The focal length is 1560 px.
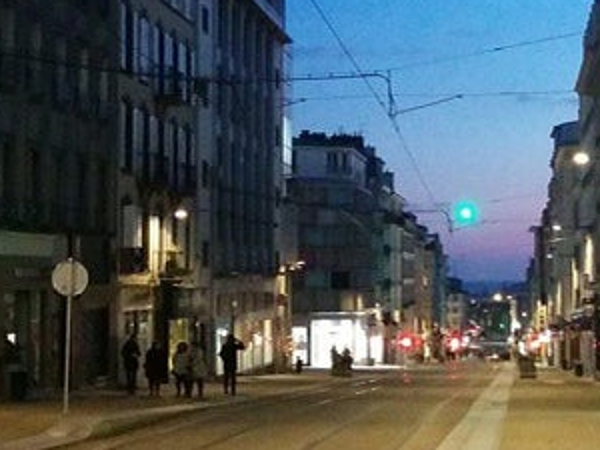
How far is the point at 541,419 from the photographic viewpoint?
27.9 m

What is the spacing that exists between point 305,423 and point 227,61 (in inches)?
1429

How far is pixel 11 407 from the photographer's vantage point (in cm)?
3049

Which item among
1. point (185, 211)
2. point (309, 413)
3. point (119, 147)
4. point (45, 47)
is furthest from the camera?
point (185, 211)

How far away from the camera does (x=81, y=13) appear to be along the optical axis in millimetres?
41206

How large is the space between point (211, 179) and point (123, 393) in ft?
70.0

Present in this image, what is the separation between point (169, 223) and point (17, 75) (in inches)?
675

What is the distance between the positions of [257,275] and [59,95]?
30521 millimetres

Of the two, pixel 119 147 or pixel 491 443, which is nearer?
pixel 491 443

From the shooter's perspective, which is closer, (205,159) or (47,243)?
(47,243)

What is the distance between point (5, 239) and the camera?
34815mm

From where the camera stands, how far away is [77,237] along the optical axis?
40.5 metres

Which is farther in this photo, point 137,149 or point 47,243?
point 137,149

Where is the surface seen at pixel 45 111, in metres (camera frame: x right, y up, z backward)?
(-6.18, 2.77, -38.17)

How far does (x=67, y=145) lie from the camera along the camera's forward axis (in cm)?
4032

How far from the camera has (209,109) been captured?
5870 cm

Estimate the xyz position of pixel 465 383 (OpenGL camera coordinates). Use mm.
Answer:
(5566, -5332, -52639)

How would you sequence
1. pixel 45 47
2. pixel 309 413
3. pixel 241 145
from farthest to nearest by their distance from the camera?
pixel 241 145
pixel 45 47
pixel 309 413

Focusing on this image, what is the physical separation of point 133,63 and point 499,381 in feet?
58.2

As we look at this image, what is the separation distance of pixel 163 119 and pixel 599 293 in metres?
18.5

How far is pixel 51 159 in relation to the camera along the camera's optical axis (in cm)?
3908

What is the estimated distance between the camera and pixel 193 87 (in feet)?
181

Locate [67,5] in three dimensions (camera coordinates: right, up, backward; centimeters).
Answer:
(-592, 560, -3999)
